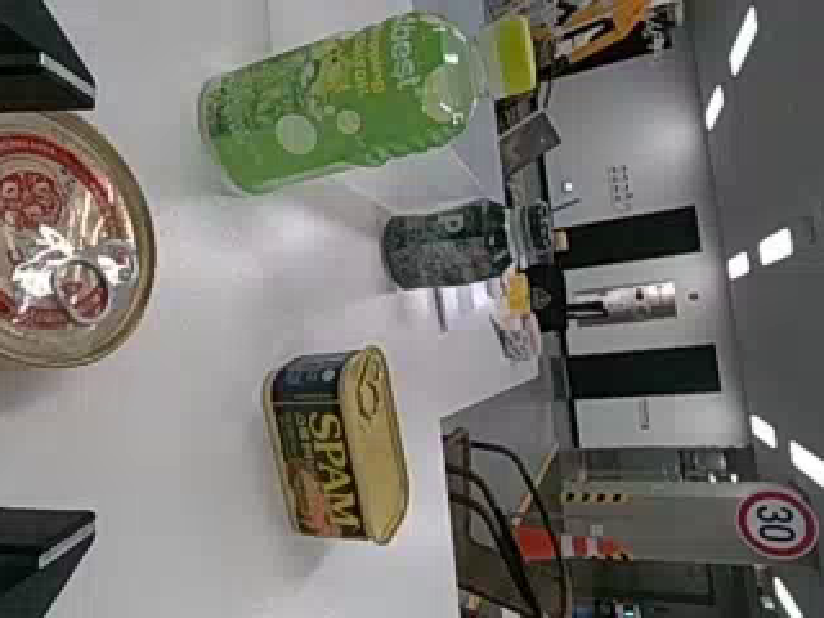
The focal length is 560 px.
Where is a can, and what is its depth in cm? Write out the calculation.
Position in the image: (330, 408)
Opposite edges: (320, 356), (354, 539)
Size in the image = √((354 − 320)² + (539 − 356)²) = 186 px
Real size ≈ 9.4 cm
Distance from the camera = focal length × real size / size in the image = 560 × 9.4 / 186 = 28.3 cm
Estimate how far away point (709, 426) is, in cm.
603.6
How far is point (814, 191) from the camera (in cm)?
407.1
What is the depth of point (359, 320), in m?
0.412
